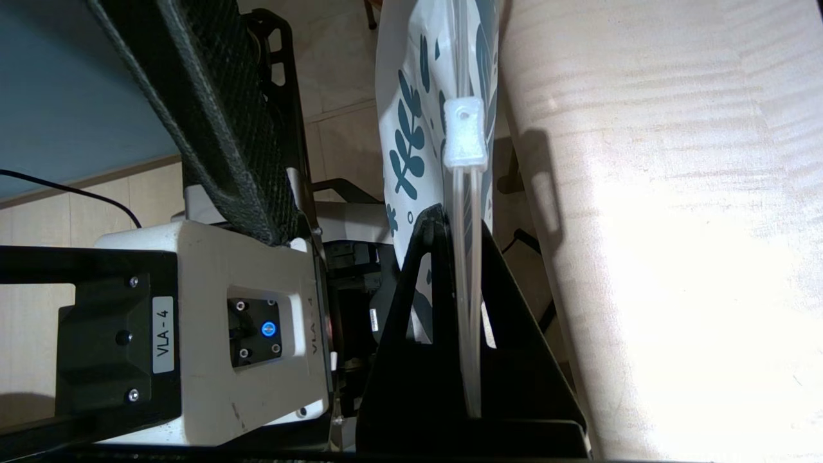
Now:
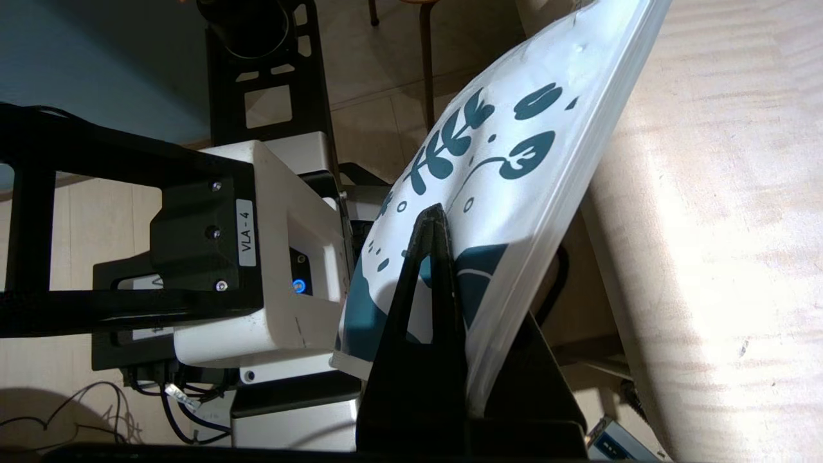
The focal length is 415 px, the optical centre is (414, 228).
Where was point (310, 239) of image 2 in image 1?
[270, 294]
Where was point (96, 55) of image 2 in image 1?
[84, 70]
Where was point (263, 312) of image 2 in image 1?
[181, 420]
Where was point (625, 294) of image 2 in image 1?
[586, 387]
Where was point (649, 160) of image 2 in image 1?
[612, 245]
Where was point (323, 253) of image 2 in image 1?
[289, 301]
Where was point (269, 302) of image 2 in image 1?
[189, 406]
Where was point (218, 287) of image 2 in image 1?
[131, 396]
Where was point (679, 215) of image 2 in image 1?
[643, 310]
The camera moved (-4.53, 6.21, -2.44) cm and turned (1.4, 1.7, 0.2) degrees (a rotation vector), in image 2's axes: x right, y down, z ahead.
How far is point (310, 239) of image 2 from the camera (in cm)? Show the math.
Match in image 1: (270, 294)
Lens distortion: small
Without the rotation = (270, 294) rotated by (-1.4, -1.7, -0.2) degrees = (256, 306)
Parallax in y = 306 - 239 = 67 px
Pixels from centre = 306 - 228 = 78 px
Depth = (focal length * move down - pixels from centre * move ahead) / parallax = (415 * 6.21 - 78 * (-2.44)) / 67 = (2577.15 - (-190.32)) / 67 = 2767.47 / 67 = 41.3 cm
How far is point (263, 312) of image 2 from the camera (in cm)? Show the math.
Match in image 1: (181, 420)
Lens distortion: small
Without the rotation = (181, 420) rotated by (-1.4, -1.7, -0.2) degrees = (162, 437)
Parallax in y = 437 - 312 = 125 px
Pixels from centre = 437 - 228 = 209 px
Depth = (focal length * move down - pixels from centre * move ahead) / parallax = (415 * 6.21 - 209 * (-2.44)) / 125 = (2577.15 - (-509.96)) / 125 = 3087.11 / 125 = 24.7 cm
